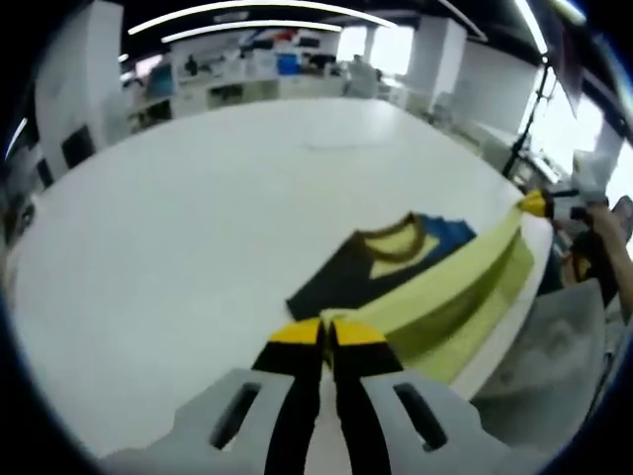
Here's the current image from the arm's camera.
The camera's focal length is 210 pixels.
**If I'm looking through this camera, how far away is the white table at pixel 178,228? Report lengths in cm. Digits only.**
28

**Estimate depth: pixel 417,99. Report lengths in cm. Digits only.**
307

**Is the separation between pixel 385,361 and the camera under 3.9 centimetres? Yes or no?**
no

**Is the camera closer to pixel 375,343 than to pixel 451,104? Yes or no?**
yes

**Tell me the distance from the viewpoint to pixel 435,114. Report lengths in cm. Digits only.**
302

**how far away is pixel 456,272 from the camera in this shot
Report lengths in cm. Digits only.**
16

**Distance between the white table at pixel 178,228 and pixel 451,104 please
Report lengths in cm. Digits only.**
447

